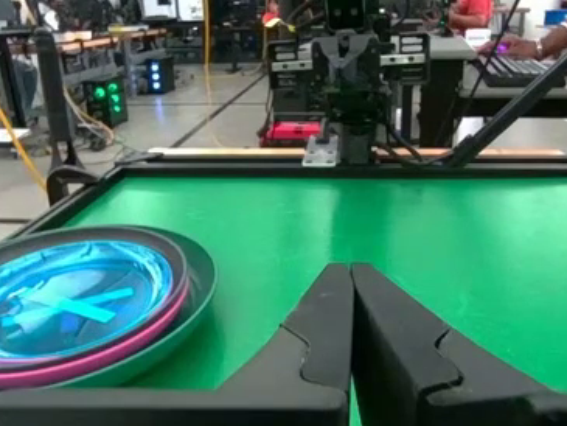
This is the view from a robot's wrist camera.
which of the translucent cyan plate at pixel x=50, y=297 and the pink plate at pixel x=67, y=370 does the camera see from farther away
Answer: The translucent cyan plate
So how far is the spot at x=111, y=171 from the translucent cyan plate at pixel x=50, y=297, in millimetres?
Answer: 420 mm
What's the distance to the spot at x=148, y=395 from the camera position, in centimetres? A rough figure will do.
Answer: 4 cm
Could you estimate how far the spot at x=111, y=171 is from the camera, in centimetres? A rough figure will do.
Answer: 79 cm
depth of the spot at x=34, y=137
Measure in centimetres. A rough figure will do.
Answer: 392 cm
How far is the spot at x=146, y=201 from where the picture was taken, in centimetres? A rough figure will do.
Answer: 72 cm
